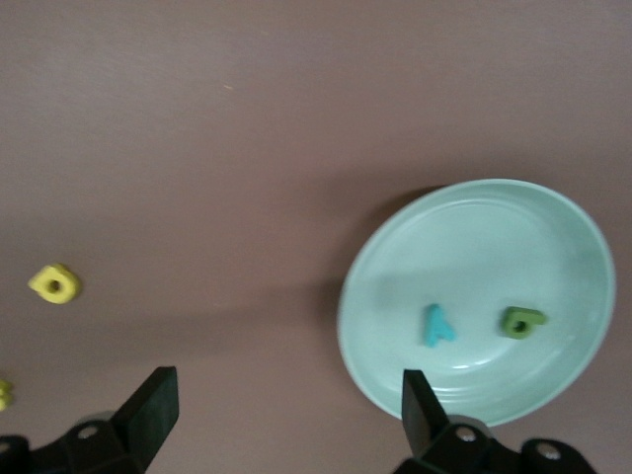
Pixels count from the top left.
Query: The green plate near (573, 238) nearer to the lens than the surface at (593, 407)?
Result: Yep.
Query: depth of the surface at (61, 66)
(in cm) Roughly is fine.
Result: I'd say 24 cm.
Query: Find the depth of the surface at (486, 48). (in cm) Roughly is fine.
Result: 24 cm.
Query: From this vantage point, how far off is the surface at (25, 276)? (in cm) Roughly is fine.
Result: The camera is 27 cm from the surface at (25, 276).
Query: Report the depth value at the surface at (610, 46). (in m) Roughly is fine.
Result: The camera is 0.25 m from the surface at (610, 46).
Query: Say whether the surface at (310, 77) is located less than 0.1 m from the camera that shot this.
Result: Nope.
